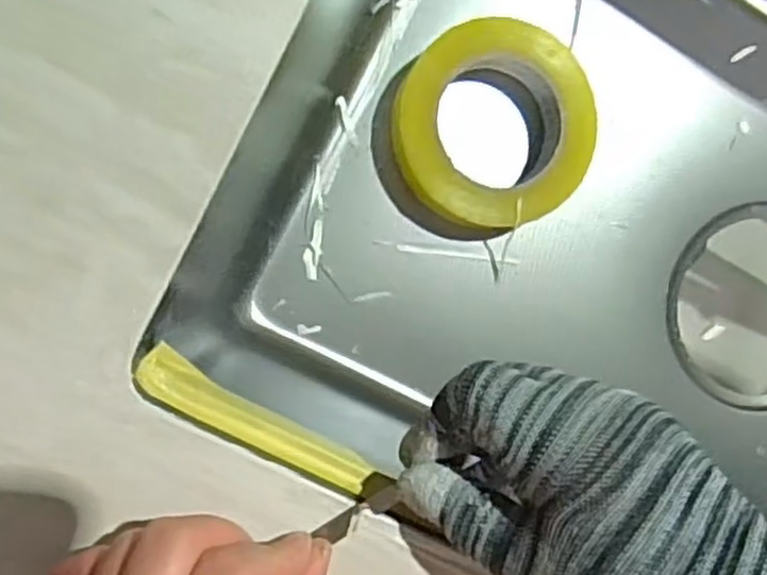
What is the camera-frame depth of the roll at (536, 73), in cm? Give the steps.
Opposite edges: (493, 16), (493, 231)
Physical span across the view ≈ 13.2 cm
Span in pixels = 231 - 16 = 215 px
Focal length ≈ 780 px
Depth = focal length × physical span / span in pixels = 780 × 13.2 / 215 = 47.9 cm
